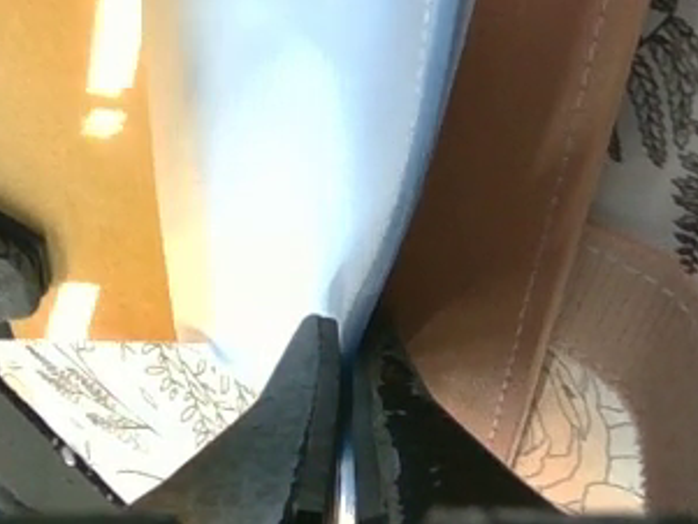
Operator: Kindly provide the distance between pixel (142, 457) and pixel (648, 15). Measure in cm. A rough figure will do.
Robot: Around 16 cm.
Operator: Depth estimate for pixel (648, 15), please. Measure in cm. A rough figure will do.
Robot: Looks like 10 cm.
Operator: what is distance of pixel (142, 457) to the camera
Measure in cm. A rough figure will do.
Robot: About 23 cm from the camera.
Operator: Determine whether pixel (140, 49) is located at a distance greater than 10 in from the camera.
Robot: No
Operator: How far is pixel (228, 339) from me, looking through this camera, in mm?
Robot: Looks like 164 mm.
